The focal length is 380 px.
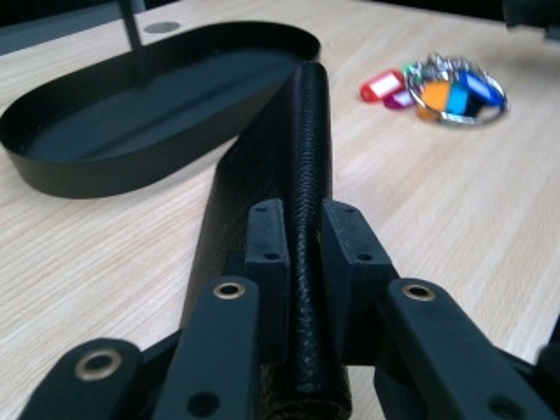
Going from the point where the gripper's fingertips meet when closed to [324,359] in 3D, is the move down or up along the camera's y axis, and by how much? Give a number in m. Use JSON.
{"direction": "down", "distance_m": 0.025}

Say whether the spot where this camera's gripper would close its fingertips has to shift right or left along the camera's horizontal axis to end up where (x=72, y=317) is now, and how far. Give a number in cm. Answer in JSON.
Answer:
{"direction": "left", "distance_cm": 10.9}

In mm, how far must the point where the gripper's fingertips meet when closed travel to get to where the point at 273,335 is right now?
39

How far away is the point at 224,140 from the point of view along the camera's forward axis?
0.29m

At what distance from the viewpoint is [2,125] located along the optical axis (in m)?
0.27

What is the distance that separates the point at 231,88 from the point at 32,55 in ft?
0.91

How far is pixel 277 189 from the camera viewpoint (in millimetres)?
147

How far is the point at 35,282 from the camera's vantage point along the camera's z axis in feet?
0.66

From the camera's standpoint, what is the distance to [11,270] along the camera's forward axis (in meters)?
0.21

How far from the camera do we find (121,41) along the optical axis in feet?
1.56

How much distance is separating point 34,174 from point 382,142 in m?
0.25

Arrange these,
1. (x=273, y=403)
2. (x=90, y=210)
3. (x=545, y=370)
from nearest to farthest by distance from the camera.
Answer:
(x=545, y=370), (x=273, y=403), (x=90, y=210)

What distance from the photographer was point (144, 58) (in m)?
0.36

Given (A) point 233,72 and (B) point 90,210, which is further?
(A) point 233,72

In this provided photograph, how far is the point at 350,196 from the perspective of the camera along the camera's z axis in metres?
0.25

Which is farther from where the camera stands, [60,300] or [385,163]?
[385,163]

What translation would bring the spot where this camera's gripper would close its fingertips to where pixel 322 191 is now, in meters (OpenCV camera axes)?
(0.010, -0.014, 0.019)

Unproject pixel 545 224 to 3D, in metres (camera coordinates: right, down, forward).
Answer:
(0.156, 0.009, 0.228)

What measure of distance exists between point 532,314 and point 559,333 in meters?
0.01

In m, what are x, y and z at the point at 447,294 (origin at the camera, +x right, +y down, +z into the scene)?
(0.031, 0.016, 0.072)

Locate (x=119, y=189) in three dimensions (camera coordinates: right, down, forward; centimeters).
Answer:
(-10.8, -1.4, 25.2)

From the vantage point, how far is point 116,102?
0.35m

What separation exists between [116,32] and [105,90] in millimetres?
201

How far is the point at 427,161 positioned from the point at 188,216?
0.564 ft

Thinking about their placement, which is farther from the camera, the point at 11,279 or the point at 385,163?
the point at 385,163

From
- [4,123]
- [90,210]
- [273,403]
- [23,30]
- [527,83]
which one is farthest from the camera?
[23,30]

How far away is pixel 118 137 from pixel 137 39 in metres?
0.11
